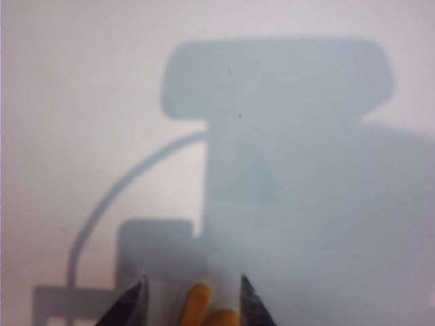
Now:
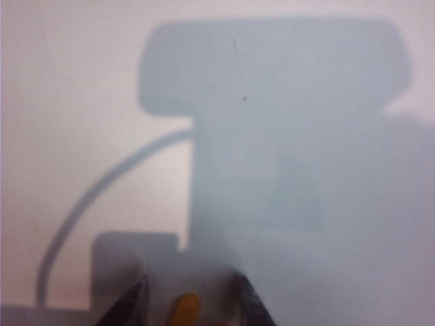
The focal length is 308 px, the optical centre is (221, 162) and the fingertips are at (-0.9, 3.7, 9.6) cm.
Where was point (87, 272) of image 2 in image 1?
[113, 254]
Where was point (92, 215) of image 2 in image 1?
[119, 205]
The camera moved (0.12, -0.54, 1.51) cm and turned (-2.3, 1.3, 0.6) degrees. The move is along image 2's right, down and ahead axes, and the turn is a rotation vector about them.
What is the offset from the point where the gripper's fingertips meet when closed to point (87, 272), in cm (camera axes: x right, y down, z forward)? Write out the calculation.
Same point in image 1: (113, 254)
Lens distortion: small
With the camera's turn undone = (113, 254) rotated by (2.3, -1.3, -0.6) degrees = (107, 243)
Parallax in y = 243 − 272 = -29 px
Pixels from centre = 243 − 162 = 81 px
Depth = (focal length × move down − pixels from centre × move ahead) ÷ parallax = (308 × (-0.54) − 81 × 1.51) ÷ (-29) = (-166.32 − 122.31) ÷ (-29) = -288.63 ÷ (-29) = 10.0 cm
Right of the camera = (x − centre x) × depth ÷ focal length = (87 − 221) × 10.0 ÷ 308 = -4.4 cm
Down from the camera = (y − centre y) × depth ÷ focal length = (272 − 162) × 10.0 ÷ 308 = 3.6 cm
From the fingertips = (right, down, depth) − fingertips = (-4.4, 3.6, 10.0) − (-0.9, 3.7, 9.6) = (-3.5, -0.1, 0.4) cm
Between the fingers? maybe
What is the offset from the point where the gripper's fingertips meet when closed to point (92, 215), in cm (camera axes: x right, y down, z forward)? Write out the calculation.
Same point in image 1: (119, 205)
Lens distortion: small
With the camera's turn undone = (119, 205) rotated by (2.3, -1.3, -0.6) degrees = (112, 194)
Parallax in y = 194 − 215 = -21 px
Pixels from centre = 194 − 162 = 32 px
Depth = (focal length × move down − pixels from centre × move ahead) ÷ parallax = (308 × (-0.54) − 32 × 1.51) ÷ (-21) = (-166.32 − 48.32) ÷ (-21) = -214.64 ÷ (-21) = 10.2 cm
Right of the camera = (x − centre x) × depth ÷ focal length = (92 − 221) × 10.2 ÷ 308 = -4.3 cm
Down from the camera = (y − centre y) × depth ÷ focal length = (215 − 162) × 10.2 ÷ 308 = 1.8 cm
From the fingertips = (right, down, depth) − fingertips = (-4.3, 1.8, 10.2) − (-0.9, 3.7, 9.6) = (-3.4, -1.9, 0.6) cm
Between the fingers? maybe
